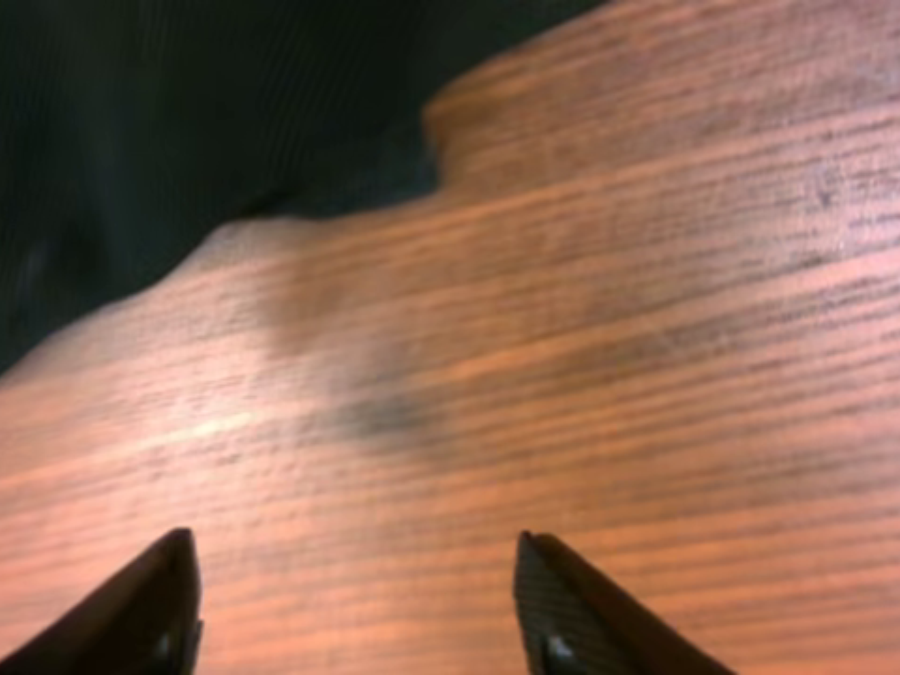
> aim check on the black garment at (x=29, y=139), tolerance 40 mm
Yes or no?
No
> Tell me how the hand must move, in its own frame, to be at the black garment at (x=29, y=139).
52 mm to the left, 60 mm up, 24 mm forward
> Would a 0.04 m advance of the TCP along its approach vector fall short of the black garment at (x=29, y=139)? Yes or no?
No
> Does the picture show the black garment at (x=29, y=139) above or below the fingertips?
Above
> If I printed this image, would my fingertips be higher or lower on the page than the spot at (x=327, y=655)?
Higher
